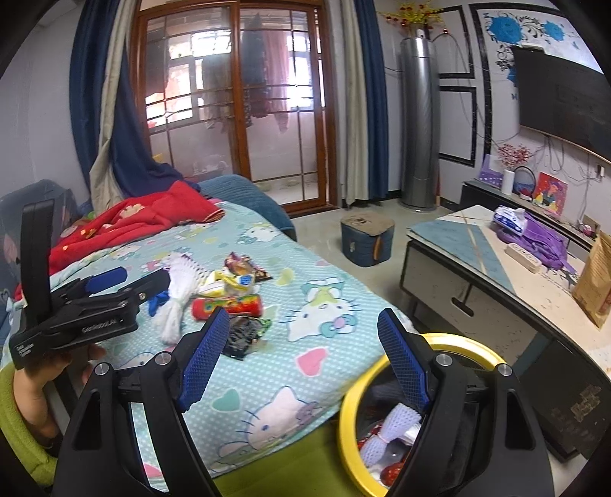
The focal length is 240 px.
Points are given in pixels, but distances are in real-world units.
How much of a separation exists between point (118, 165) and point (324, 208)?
1.827 m

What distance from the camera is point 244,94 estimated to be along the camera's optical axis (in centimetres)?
158.5

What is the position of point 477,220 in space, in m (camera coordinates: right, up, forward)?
(0.824, 0.146, 0.878)

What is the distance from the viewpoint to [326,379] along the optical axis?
21.8 cm

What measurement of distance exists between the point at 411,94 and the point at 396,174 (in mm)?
891

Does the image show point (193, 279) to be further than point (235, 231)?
No

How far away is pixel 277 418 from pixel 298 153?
7.045 feet

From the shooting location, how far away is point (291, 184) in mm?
2164

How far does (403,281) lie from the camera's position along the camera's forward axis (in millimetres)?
916

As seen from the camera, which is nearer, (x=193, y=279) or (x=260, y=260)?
(x=193, y=279)

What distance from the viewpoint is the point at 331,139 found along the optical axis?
2030 millimetres

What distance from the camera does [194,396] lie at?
67mm

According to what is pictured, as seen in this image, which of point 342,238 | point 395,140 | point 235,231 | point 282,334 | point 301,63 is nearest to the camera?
point 282,334

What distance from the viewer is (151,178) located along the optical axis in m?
1.298

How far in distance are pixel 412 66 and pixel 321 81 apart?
91.7cm

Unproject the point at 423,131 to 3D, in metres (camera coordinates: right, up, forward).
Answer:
(1.123, 1.125, 1.784)

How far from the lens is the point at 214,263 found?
0.428 meters
